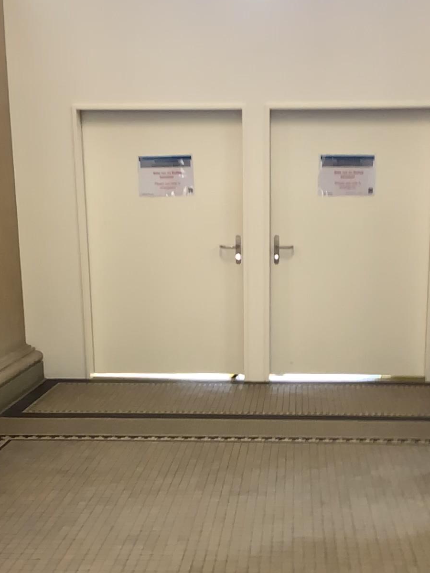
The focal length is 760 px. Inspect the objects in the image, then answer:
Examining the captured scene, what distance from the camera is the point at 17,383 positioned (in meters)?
5.04

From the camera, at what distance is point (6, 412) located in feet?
16.3

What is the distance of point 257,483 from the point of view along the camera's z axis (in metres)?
3.69

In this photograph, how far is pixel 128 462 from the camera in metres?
4.04

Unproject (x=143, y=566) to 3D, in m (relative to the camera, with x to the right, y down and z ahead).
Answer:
(-0.28, 1.07, 2.87)

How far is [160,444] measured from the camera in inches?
170

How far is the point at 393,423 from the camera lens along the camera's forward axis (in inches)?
180

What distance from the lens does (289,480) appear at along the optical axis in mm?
3721

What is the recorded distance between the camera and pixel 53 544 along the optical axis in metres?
3.07

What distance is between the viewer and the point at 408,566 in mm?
2791

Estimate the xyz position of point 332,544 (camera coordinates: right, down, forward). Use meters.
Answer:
(0.48, 1.05, 2.99)
